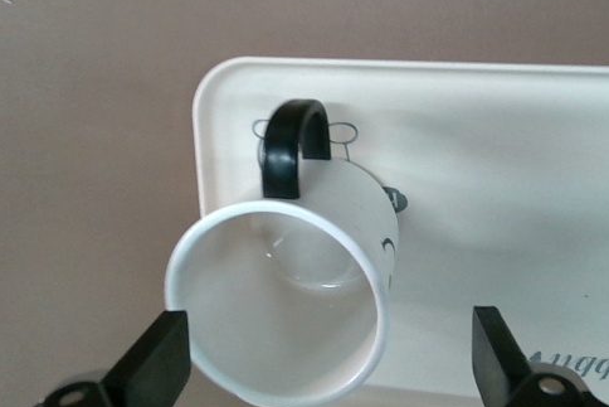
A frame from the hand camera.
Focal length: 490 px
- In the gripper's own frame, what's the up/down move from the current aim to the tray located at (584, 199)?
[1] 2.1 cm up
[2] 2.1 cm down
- 1
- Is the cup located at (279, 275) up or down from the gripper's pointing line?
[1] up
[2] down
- 2
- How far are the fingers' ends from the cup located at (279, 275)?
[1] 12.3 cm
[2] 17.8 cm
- 1
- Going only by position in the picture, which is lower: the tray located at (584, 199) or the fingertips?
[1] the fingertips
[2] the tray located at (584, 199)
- 1
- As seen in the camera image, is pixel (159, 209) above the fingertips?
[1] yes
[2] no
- 1
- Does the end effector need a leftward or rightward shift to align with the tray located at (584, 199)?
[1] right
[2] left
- 1
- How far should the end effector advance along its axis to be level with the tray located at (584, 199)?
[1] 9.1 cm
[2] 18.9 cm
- 1
